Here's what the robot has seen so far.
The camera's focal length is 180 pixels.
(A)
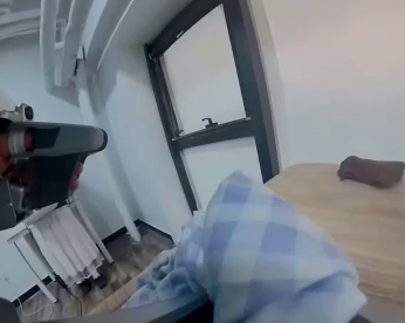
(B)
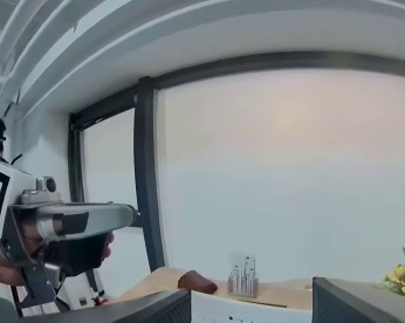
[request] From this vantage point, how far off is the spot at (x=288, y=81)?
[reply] 0.856 m
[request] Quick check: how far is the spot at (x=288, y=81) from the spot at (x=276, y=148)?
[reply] 0.377 m
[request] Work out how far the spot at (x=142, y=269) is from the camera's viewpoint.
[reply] 1.189 m
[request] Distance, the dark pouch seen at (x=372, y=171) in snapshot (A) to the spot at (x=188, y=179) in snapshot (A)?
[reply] 1.495 m
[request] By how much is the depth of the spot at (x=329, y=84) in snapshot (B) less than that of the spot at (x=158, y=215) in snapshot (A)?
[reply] 0.977 m
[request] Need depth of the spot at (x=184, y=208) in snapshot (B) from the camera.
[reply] 1.068 m
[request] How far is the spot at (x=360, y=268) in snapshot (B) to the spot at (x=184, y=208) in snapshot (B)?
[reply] 1.093 m
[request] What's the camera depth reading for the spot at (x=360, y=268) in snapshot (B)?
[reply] 0.573 m
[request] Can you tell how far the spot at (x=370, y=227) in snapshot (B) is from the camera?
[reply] 0.585 m
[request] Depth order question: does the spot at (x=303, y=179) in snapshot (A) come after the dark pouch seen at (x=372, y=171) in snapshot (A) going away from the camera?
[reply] yes
